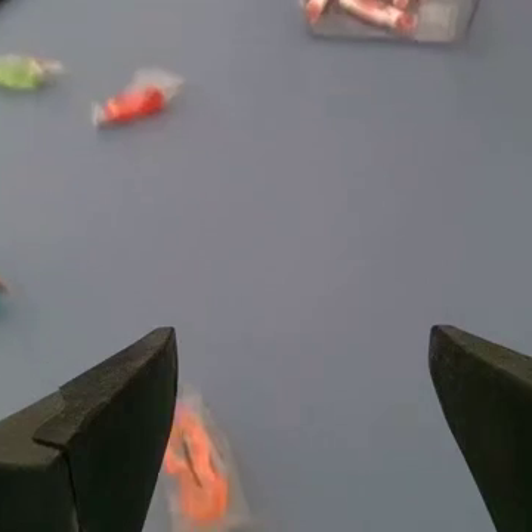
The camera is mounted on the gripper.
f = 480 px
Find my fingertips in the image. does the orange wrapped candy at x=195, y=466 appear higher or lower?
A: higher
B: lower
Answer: B
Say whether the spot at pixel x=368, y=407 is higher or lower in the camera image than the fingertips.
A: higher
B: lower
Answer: B
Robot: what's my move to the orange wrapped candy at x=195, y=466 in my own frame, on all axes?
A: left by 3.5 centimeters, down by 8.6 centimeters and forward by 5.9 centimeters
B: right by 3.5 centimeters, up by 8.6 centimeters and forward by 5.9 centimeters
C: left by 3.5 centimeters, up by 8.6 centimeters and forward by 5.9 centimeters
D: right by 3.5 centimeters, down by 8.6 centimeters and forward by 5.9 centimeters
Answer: A
